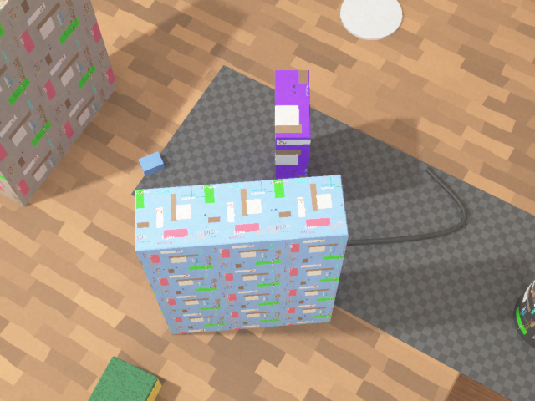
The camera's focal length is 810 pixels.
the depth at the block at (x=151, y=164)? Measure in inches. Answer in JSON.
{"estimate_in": 40}
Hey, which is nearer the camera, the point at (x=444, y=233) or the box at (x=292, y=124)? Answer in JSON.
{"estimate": "box at (x=292, y=124)"}
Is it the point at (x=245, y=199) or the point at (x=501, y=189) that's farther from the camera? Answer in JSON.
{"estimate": "point at (x=501, y=189)"}
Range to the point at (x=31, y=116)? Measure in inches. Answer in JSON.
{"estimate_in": 37}
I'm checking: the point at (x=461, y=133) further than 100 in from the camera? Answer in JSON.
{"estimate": false}
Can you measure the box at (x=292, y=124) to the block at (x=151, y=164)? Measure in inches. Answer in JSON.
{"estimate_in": 10}
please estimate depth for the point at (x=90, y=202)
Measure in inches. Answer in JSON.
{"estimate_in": 40}
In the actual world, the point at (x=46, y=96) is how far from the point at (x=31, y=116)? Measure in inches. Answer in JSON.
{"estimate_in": 1}
